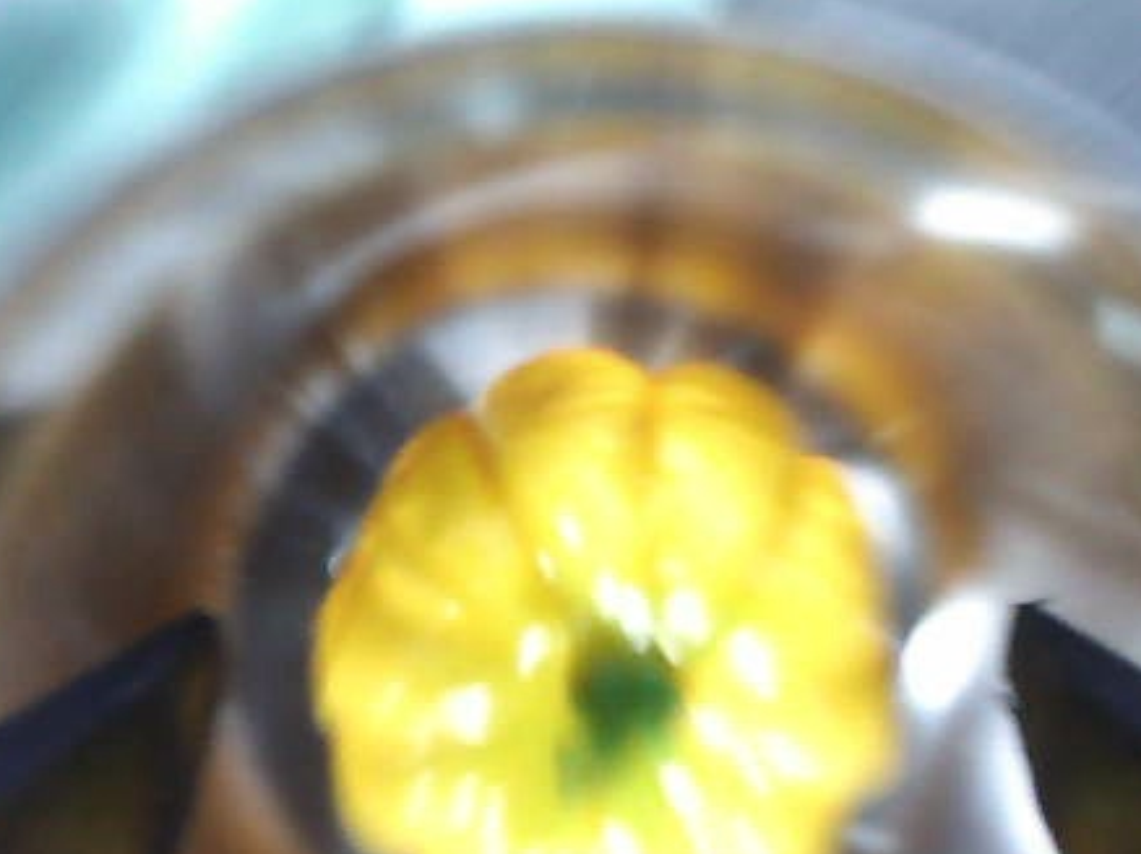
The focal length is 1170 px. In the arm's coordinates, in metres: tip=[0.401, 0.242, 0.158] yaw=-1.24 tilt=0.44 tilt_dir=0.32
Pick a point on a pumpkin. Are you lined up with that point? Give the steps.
Pumpkin: at (613, 748)
Where the gripper would land: (619, 627)
Gap right in the image ~ -0.001 m
Gap up in the image ~ -0.015 m
Image right, in the arm's axes = (cos(yaw), sin(yaw)) = (cos(-1.24), sin(-1.24)) = (0.325, -0.946)
Image up, in the arm's axes = (-sin(yaw), cos(yaw)) = (0.946, 0.325)
Move = gap right * image right + gap up * image up = -0.001 * (0.325, -0.946) + (-0.015) * (0.946, 0.325) = (-0.015, -0.004) m
Goal = tip + move = (0.401, 0.242) + (-0.015, -0.004) = (0.386, 0.238) m
Length of the move = sqrt((-0.015)**2 + (-0.004)**2) = 0.016 m
Lined up (within 0.02 m)? 0.016 < 0.02, so yes
